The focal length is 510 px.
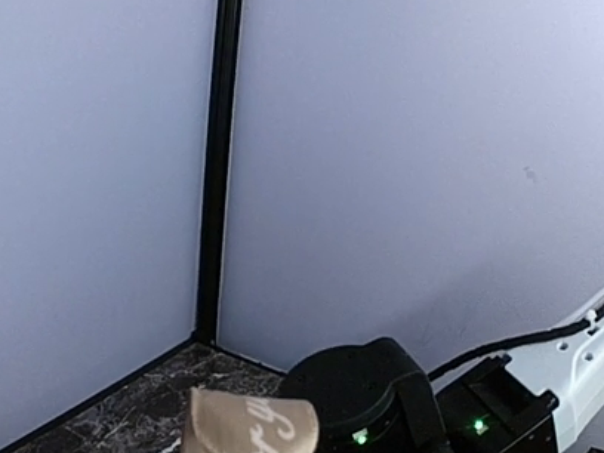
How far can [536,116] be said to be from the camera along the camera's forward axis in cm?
64.3

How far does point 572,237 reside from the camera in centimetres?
65.1

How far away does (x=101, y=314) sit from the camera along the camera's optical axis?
0.701m

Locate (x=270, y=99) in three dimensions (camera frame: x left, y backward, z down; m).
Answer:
(0.051, -0.820, -0.209)

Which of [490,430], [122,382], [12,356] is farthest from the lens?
[122,382]

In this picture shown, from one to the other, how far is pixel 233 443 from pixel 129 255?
0.691m

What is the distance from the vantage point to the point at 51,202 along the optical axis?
577 mm

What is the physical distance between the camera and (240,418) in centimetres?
9.3

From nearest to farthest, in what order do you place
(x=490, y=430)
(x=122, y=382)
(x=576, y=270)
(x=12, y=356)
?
(x=490, y=430)
(x=12, y=356)
(x=576, y=270)
(x=122, y=382)

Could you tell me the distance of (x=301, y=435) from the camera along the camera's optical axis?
94 millimetres

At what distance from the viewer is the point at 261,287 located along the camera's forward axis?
2.977 feet

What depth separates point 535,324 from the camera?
698 mm

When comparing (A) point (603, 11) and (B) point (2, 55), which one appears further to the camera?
(A) point (603, 11)

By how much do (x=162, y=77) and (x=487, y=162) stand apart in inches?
19.20

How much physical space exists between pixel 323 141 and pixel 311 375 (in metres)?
0.590

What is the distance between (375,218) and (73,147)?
17.80 inches

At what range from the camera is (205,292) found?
938mm

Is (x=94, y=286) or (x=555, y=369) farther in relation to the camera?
(x=94, y=286)

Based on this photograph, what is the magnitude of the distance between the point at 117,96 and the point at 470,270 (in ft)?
1.838

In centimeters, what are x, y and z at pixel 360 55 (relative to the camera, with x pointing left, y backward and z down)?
(-9.1, -73.8, -25.8)

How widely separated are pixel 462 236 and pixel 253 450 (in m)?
0.684

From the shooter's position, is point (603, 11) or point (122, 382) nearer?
point (603, 11)

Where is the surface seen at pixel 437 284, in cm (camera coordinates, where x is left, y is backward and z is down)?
(-20.8, -75.8, 8.8)
